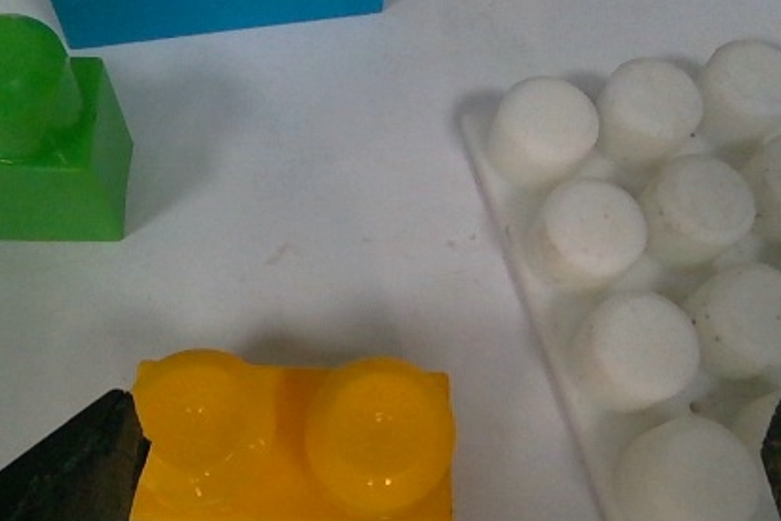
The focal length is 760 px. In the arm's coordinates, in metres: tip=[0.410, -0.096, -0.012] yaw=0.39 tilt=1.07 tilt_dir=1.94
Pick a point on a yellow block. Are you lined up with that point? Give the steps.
Yellow block: at (291, 442)
Where the gripper would land if it went straight down: (423, 481)
Offset right in the image ~ -0.023 m
Offset up in the image ~ 0.010 m
Image right, in the arm's axes = (cos(yaw), sin(yaw)) = (cos(0.39), sin(0.39)) = (0.925, 0.380)
Image up, in the arm's axes = (-sin(yaw), cos(yaw)) = (-0.380, 0.925)
Move = offset right * image right + offset up * image up = -0.023 * (0.925, 0.380) + 0.010 * (-0.380, 0.925) = (-0.025, 0.001) m
New position = tip + move = (0.410, -0.096) + (-0.025, 0.001) = (0.385, -0.095) m
Distance to move = sqrt((-0.025)**2 + 0.001**2) = 0.025 m
Lined up (within 0.02 m)? 0.025 >= 0.02, so no
